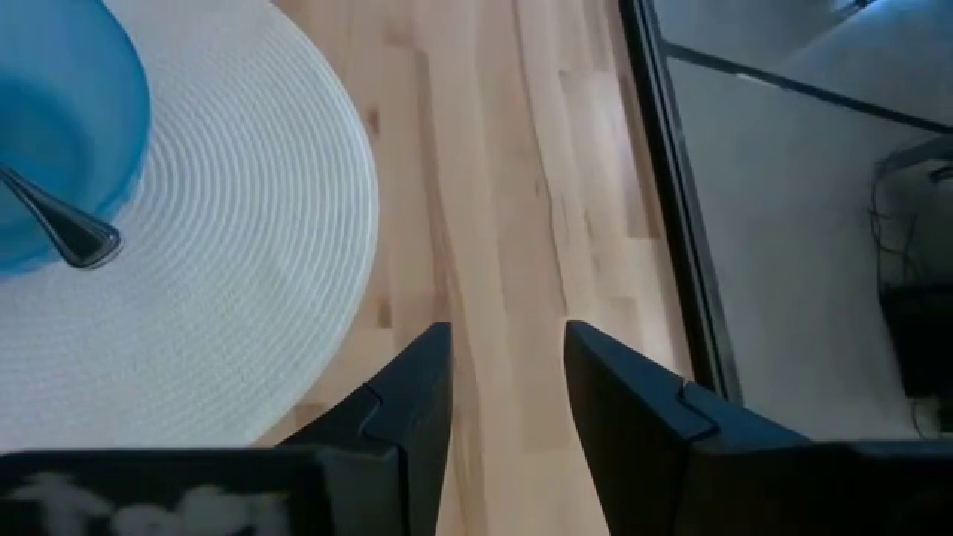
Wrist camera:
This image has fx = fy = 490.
Q1. What is the lateral distance, with direction, from the gripper tips to the shiny metal spoon?
A1. Left: 16.9 centimetres.

Q2. Determine the axial distance between the fingertips and the shiny metal spoon.
A2. Around 9.0 centimetres.

